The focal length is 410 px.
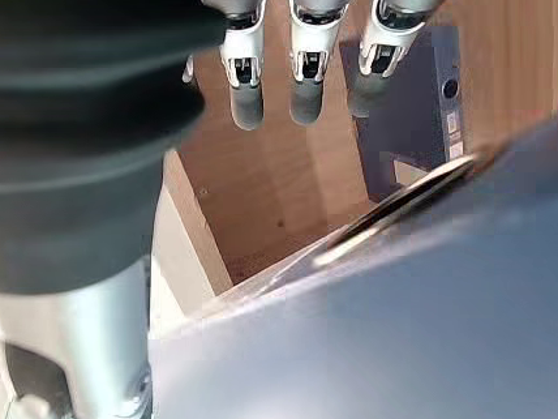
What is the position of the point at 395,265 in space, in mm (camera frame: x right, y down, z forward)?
(19, 9, 72)

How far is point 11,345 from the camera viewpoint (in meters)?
0.064

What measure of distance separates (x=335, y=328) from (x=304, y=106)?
13.3cm

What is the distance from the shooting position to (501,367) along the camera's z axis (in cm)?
6.8

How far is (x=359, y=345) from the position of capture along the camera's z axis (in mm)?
84

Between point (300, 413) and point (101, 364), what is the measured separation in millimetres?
56

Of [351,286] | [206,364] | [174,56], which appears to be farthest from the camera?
[206,364]

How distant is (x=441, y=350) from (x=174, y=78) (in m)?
0.062

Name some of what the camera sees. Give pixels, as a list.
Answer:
- folder (440, 370)

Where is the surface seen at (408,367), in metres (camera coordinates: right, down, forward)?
(0.024, 0.029, 0.078)

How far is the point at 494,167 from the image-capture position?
9.2 centimetres

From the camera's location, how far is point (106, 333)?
6.7 centimetres

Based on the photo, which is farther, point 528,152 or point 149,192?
point 528,152

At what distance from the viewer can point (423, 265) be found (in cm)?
6.9

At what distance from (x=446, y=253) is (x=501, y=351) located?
17 millimetres

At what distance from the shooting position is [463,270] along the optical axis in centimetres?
6.6

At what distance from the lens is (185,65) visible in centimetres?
6.1
